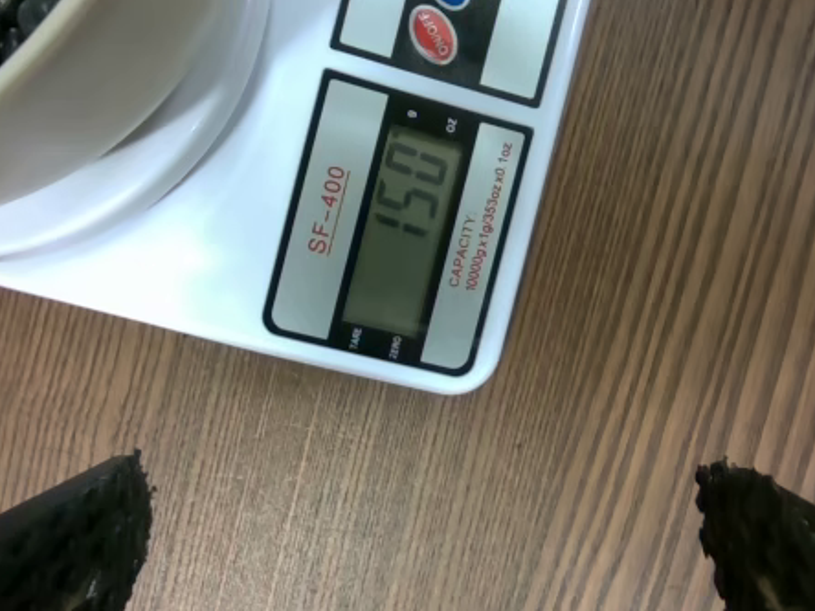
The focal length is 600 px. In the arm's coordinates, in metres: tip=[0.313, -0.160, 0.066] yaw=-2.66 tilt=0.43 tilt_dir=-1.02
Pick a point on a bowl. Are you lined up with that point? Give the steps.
Bowl: pixel (94, 70)
Going straight down, the gripper lands at: (444, 404)
Offset right in the image ≈ -0.045 m
Offset up in the image ≈ 0.062 m
Image right, in the arm's axes = (cos(yaw), sin(yaw)) = (cos(-2.66), sin(-2.66)) = (-0.886, -0.463)
Image up, in the arm's axes = (-sin(yaw), cos(yaw)) = (0.463, -0.886)
Move = offset right * image right + offset up * image up = -0.045 * (-0.886, -0.463) + 0.062 * (0.463, -0.886) = (0.069, -0.034) m
Target = tip + move = (0.313, -0.160) + (0.069, -0.034) = (0.382, -0.194) m
Distance to move = sqrt(0.069^2 + (-0.034)^2) = 0.077 m
Lined up (within 0.02 m)? 0.077 >= 0.02, so no
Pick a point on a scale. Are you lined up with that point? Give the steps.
Scale: pixel (358, 118)
Going straight down, the gripper lands at: (444, 404)
Offset right in the image ≈ -0.022 m
Offset up in the image ≈ 0.072 m
Image right, in the arm's axes = (cos(yaw), sin(yaw)) = (cos(-2.66), sin(-2.66)) = (-0.886, -0.463)
Image up, in the arm's axes = (-sin(yaw), cos(yaw)) = (0.463, -0.886)
Move = offset right * image right + offset up * image up = -0.022 * (-0.886, -0.463) + 0.072 * (0.463, -0.886) = (0.053, -0.054) m
Target = tip + move = (0.313, -0.160) + (0.053, -0.054) = (0.366, -0.214) m
Distance to move = sqrt(0.053^2 + (-0.054)^2) = 0.076 m
Lined up (within 0.02 m)? 0.076 >= 0.02, so no
